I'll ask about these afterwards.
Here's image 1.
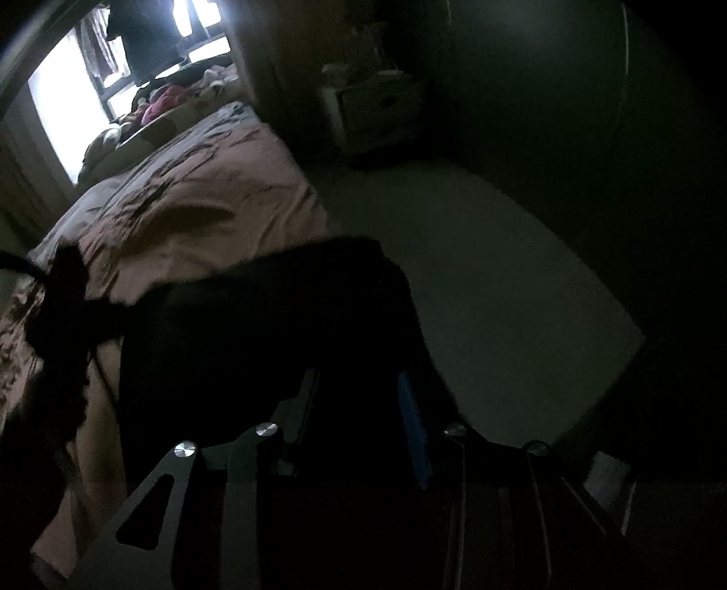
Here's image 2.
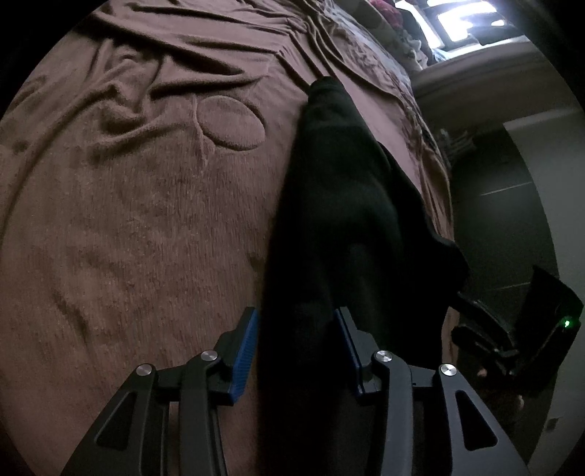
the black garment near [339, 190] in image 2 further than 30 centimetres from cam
no
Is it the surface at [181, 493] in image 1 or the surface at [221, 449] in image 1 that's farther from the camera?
the surface at [221, 449] in image 1
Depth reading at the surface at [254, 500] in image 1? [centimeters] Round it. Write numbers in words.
six centimetres
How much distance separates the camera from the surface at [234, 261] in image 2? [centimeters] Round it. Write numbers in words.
eleven centimetres
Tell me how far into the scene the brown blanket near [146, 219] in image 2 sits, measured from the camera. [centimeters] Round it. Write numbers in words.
eight centimetres
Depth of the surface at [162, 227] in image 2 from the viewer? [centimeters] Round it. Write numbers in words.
nine centimetres
